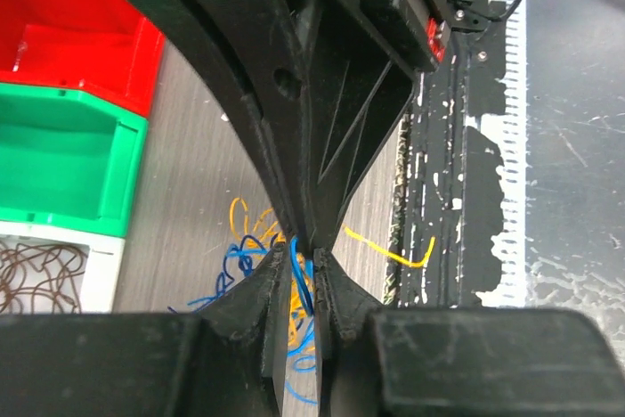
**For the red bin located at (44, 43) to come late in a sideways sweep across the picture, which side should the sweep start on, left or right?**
right

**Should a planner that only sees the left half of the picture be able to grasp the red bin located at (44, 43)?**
yes

